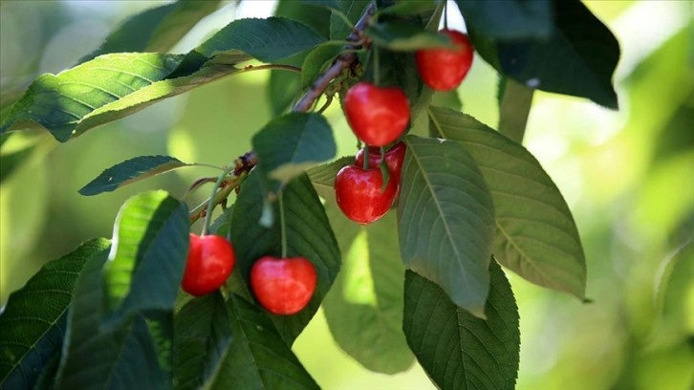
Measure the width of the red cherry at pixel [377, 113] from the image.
2.2cm
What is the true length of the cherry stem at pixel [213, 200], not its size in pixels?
2.7cm
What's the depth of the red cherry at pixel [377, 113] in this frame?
45.8cm
